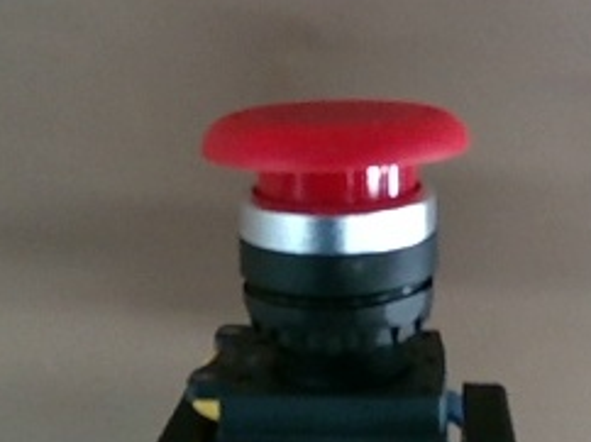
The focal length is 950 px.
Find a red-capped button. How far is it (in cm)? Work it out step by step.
Location: (323, 155)
Edge pixels: (206, 156), (450, 156)
Size in the image = 450 - 206 = 244 px
Physical size ~ 3.6 cm
Depth = focal length * physical size / size in the image = 950 * 3.6 / 244 = 14.0 cm
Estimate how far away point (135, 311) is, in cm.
23.3
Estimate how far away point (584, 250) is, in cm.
23.9
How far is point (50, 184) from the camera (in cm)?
21.9
